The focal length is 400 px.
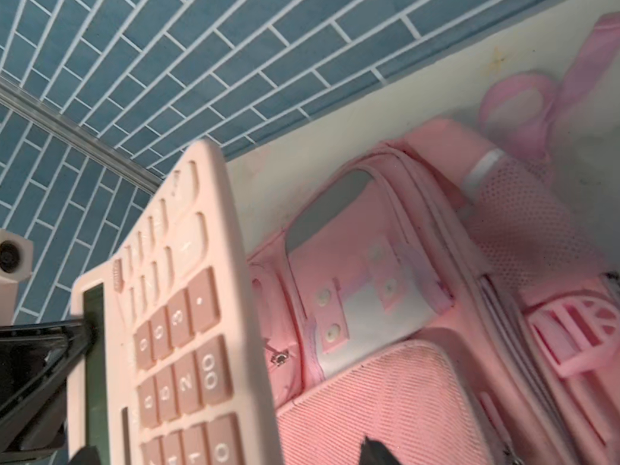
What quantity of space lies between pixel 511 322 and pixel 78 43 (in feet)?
2.10

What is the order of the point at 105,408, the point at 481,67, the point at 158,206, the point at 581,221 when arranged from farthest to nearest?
the point at 481,67 → the point at 581,221 → the point at 105,408 → the point at 158,206

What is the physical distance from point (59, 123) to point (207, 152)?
2.547 feet

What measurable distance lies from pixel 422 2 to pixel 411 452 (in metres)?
0.40

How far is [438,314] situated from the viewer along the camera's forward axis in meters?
0.28

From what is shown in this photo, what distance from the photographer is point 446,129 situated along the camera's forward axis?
34.0 cm

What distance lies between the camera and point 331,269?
36.6 centimetres

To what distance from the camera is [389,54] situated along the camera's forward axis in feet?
1.68

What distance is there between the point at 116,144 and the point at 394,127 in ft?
1.96

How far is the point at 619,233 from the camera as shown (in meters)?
0.30

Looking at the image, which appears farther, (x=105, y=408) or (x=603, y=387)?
(x=603, y=387)

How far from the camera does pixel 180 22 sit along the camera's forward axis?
0.51 meters

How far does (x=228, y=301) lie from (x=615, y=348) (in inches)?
7.82

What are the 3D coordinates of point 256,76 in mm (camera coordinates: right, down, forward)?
(-80, -208, 569)

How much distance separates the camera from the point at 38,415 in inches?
7.82

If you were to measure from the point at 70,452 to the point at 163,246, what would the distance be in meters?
0.12

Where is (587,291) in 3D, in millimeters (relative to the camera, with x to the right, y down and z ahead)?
(138, 28, 243)

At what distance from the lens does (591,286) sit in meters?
0.24

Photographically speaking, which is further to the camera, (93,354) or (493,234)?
(493,234)

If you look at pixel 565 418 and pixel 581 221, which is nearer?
pixel 565 418

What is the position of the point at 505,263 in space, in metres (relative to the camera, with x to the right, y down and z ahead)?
(0.115, 0.018, 0.280)

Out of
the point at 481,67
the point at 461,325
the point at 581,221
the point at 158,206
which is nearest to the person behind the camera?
the point at 158,206

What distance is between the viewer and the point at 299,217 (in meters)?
0.42
